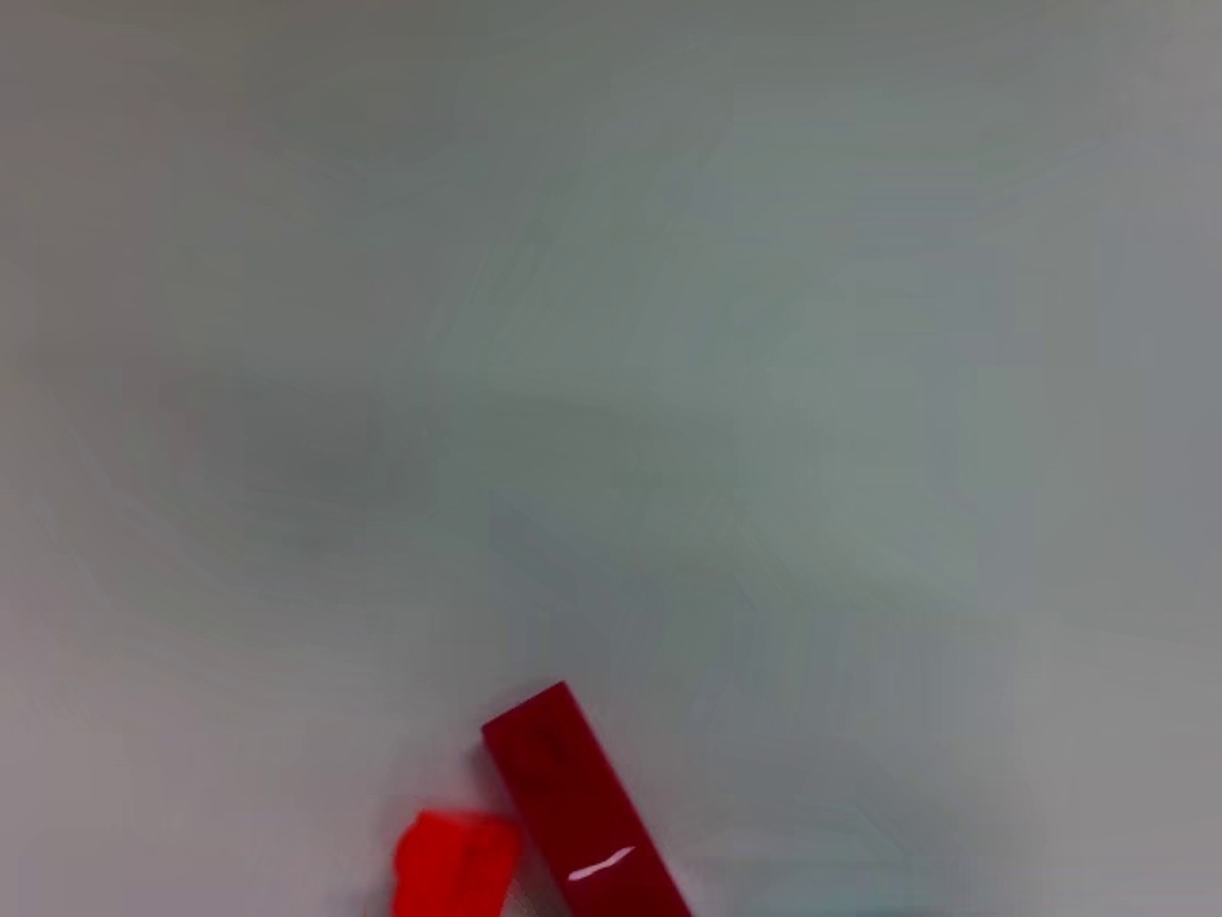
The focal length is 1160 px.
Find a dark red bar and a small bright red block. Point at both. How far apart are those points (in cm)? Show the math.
Dark red bar: pixel (577, 805), depth ≈ 17.7 cm
Small bright red block: pixel (455, 866), depth ≈ 17.2 cm
Difference in the image plane ≈ 1.9 cm
Depth difference = 17.7 - 17.2 = 0.5 cm
Distance = √(difference in the image plane² + depth difference²) = √(1.9² + 0.5²) = 2.0 cm
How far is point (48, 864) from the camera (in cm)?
17.9
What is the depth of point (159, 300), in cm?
19.1
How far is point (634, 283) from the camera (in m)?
0.197
